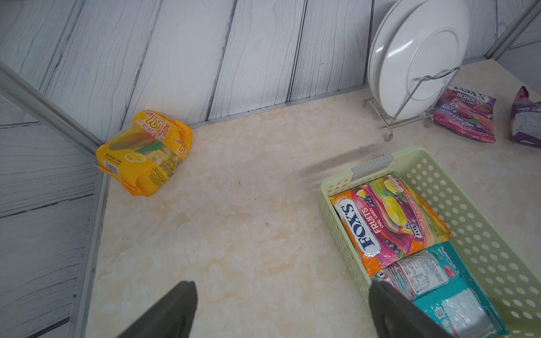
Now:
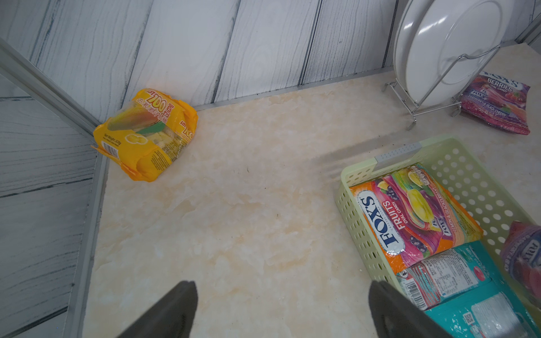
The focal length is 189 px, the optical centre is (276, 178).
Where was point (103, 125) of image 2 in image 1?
[105, 145]
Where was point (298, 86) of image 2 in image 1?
[286, 103]
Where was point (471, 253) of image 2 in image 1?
[442, 253]
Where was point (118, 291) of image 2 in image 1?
[118, 300]
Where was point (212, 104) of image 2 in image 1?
[206, 122]
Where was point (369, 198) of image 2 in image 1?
[349, 206]
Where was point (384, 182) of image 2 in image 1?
[362, 190]
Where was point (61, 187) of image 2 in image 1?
[65, 204]
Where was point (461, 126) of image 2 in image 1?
[434, 136]
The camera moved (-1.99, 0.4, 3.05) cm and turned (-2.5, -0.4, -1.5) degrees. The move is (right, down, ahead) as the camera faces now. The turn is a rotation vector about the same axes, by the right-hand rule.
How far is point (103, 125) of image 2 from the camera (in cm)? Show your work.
Match in image 1: (105, 145)
Lens distortion: small
Without the rotation = (105, 145) rotated by (2.5, 0.4, 1.5) degrees = (107, 132)
Parallax in y = 132 - 125 = 7 px, too small to triangulate
Depth by eye ≈ 35.4 cm
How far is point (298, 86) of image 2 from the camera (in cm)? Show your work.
Match in image 1: (286, 103)
Lens distortion: small
Without the rotation = (286, 103) rotated by (2.5, 0.4, 1.5) degrees = (290, 94)
Parallax in x = 290 - 298 = -8 px, too small to triangulate
Depth by eye ≈ 48.2 cm
